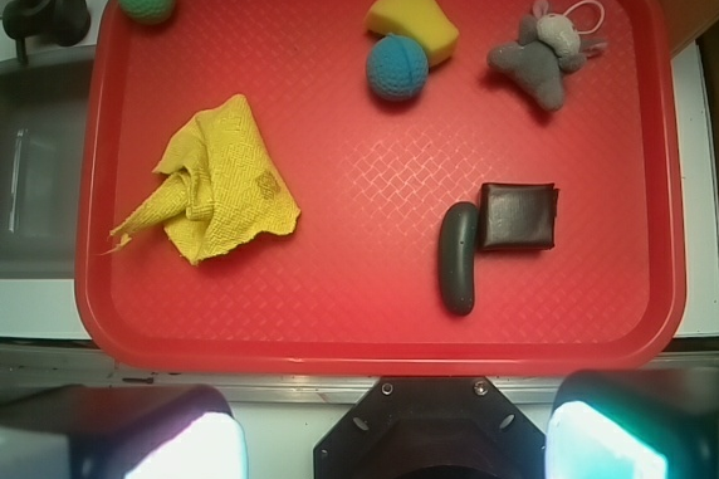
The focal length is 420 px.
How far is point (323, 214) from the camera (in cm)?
28.3
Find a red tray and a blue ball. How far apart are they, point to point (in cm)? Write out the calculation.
Red tray: pixel (366, 314), depth ≈ 27.9 cm
Blue ball: pixel (399, 66), depth ≈ 26.2 cm
Difference across the image ≈ 16.2 cm
Depth difference = 27.9 - 26.2 = 1.7 cm
Straight-line distance = √(difference across the image² + depth difference²) = √(16.2² + 1.7²) = 16.3 cm
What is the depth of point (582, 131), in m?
0.282
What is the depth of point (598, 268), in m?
0.276
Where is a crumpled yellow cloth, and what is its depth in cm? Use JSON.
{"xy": [215, 181], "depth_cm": 24.4}
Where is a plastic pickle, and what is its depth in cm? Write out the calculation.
Pixel: (459, 258)
Opposite edges: (453, 313), (459, 202)
Size in the image = √((459 - 453)² + (313 - 202)²) = 111 px
True size ≈ 6.9 cm
Depth = focal length × true size / size in the image = 420 × 6.9 / 111 = 26.1 cm
